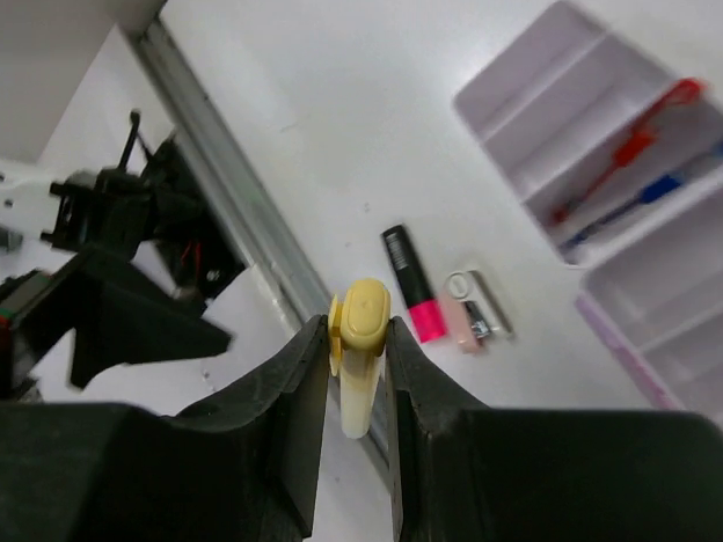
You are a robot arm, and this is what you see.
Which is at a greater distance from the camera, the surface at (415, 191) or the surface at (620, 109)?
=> the surface at (415, 191)
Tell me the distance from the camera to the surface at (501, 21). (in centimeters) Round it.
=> 36 cm
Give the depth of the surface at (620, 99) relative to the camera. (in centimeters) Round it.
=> 31 cm
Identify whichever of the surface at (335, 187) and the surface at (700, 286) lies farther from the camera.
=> the surface at (335, 187)
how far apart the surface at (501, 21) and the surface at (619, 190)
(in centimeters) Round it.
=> 18 cm
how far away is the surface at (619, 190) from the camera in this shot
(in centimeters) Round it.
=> 28 cm
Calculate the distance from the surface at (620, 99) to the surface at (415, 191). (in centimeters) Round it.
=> 17 cm
